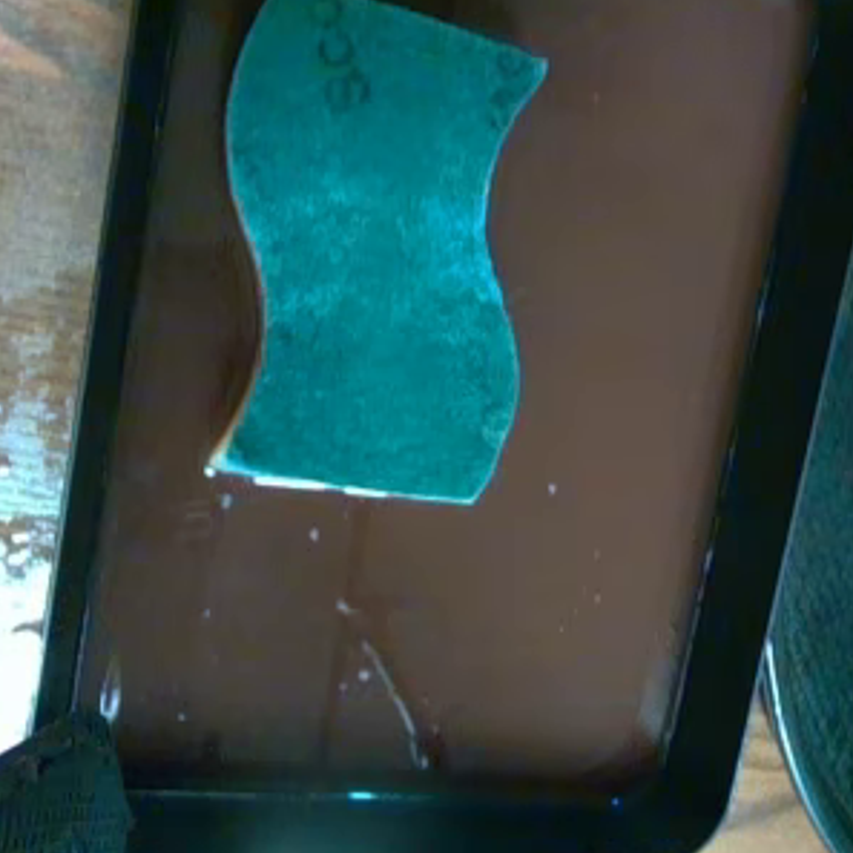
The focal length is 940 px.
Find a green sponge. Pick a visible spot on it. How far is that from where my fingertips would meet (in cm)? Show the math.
Where the fingertips would meet: at (483, 768), depth: about 9.5 cm
Green sponge: at (380, 96), depth: about 21.7 cm
Forward = object depth - fingertip depth = 21.7 - 9.5 = 12.2 cm
Right of the fingertips: about -2.5 cm
Down from the fingertips: about -11.3 cm
Distance = sqrt(forward^2 + right^2 + down^2) = sqrt(12.2^2 + (-2.5)^2 + (-11.3)^2) = 16.8 cm
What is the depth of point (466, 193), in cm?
23.0
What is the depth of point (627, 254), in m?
0.266
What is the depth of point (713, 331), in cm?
27.7
